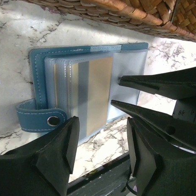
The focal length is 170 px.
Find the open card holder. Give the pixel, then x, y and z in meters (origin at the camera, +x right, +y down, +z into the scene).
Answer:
(37, 82), at (-0.049, -0.013, 0.139)

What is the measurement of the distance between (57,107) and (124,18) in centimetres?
9.0

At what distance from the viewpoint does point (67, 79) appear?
13.7 centimetres

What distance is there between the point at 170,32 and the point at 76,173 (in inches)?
8.31

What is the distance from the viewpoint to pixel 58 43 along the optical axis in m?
0.142

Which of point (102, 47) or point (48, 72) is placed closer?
point (48, 72)

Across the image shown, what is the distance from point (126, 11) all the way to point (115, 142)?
23.0 centimetres

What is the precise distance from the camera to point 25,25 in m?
0.122

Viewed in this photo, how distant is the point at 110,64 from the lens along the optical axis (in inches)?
6.78

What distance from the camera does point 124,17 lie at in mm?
93

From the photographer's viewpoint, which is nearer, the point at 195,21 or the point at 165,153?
the point at 165,153

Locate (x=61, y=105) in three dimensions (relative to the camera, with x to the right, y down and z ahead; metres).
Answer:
(-0.031, 0.006, 0.145)

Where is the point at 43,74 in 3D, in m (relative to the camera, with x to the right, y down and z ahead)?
(-0.045, -0.020, 0.139)

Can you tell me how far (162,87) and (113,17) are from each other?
0.332 feet

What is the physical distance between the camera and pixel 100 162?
265 mm

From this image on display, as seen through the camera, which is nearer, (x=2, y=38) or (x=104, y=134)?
(x=2, y=38)

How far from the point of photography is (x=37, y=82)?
0.139m

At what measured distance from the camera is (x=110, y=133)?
251 mm
